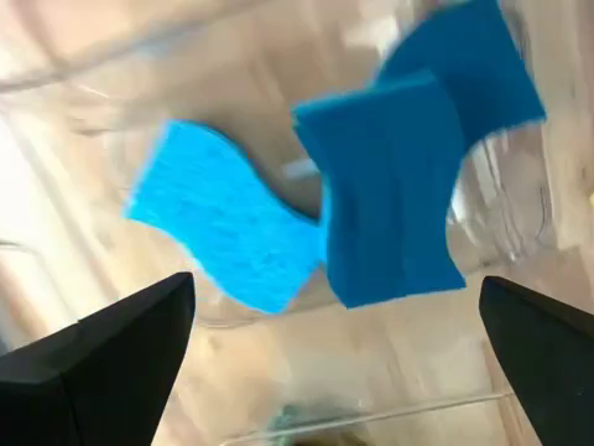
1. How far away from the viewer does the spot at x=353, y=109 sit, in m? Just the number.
0.168
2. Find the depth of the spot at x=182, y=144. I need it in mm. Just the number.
199
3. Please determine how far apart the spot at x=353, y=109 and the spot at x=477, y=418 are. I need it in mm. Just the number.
213
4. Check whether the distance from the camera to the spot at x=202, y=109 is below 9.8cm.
No.
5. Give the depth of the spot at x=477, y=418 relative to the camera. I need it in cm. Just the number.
25.1
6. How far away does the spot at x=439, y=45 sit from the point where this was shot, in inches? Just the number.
6.7
